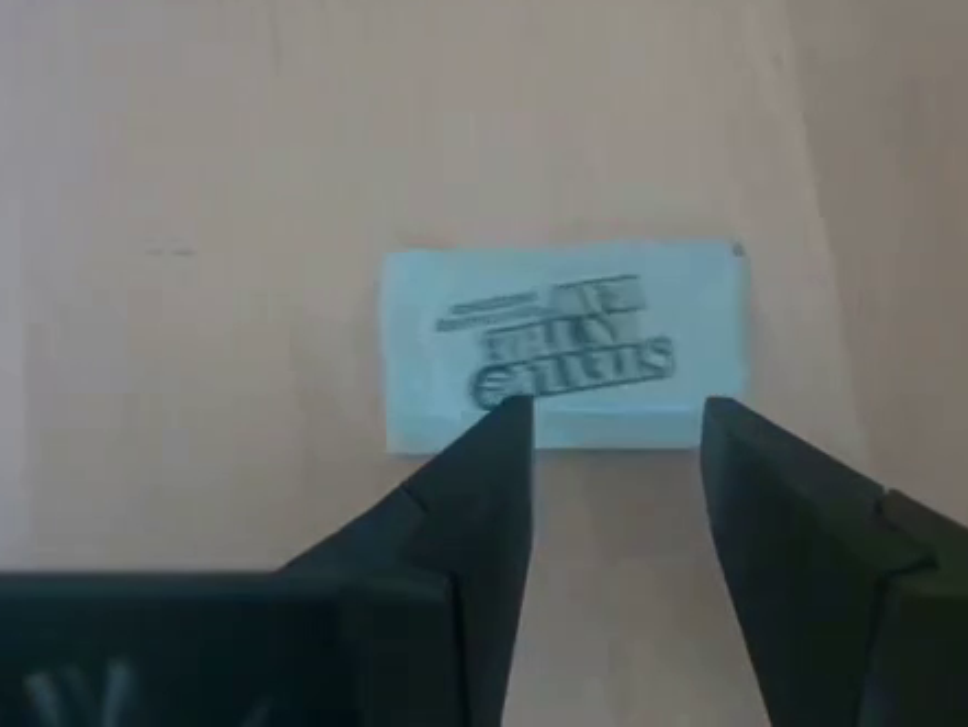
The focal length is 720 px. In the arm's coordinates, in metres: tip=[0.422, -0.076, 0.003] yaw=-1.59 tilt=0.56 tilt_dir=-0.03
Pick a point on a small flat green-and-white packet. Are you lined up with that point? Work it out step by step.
Small flat green-and-white packet: pixel (567, 348)
Where the gripper would land: (612, 455)
Offset right in the picture: about -0.007 m
Offset up in the picture: about 0.018 m
Picture right, in the arm's axes = (cos(yaw), sin(yaw)) = (cos(-1.59), sin(-1.59)) = (-0.019, -1.000)
Picture up, in the arm's axes = (-sin(yaw), cos(yaw)) = (1.000, -0.019)
Move = offset right * picture right + offset up * picture up = -0.007 * (-0.019, -1.000) + 0.018 * (1.000, -0.019) = (0.018, 0.007) m
New position = tip + move = (0.422, -0.076) + (0.018, 0.007) = (0.440, -0.069) m
Length of the move = sqrt(0.018^2 + 0.007^2) = 0.019 m
Lined up (within 0.02 m)? 0.019 < 0.02, so yes
